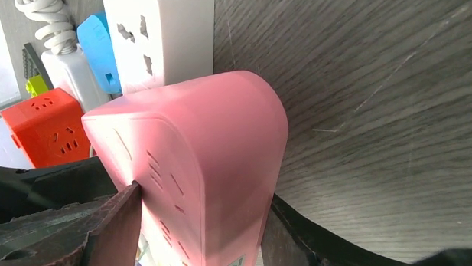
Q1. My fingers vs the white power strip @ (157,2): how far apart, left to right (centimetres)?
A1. left by 1.7 cm

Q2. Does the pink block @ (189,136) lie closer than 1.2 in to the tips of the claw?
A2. no

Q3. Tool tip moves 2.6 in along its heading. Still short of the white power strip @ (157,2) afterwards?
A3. no

